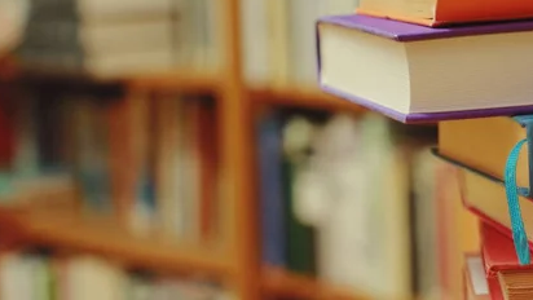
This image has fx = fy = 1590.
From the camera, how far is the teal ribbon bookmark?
740 millimetres
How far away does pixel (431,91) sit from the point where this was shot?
754 millimetres
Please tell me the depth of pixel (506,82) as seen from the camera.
755 millimetres
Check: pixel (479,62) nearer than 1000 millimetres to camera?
Yes
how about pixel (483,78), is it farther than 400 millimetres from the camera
Yes
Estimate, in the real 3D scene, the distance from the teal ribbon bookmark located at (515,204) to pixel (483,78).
62 millimetres
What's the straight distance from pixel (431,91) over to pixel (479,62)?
27 millimetres
